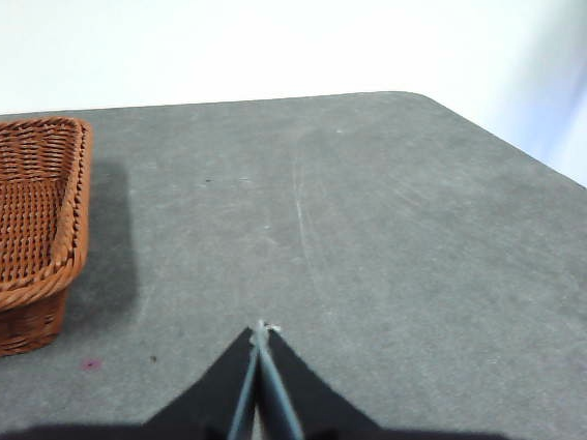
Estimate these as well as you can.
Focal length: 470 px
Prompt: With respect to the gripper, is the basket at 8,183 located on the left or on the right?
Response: Left.

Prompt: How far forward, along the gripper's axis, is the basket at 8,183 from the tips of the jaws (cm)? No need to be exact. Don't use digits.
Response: Thirty-two centimetres.

